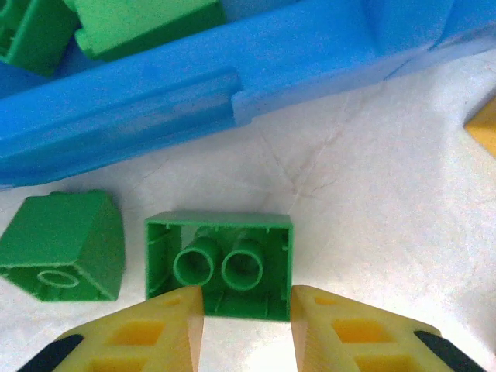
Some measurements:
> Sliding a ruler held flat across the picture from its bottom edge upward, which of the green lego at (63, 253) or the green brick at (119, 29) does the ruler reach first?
the green lego
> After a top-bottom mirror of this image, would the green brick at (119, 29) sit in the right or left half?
left
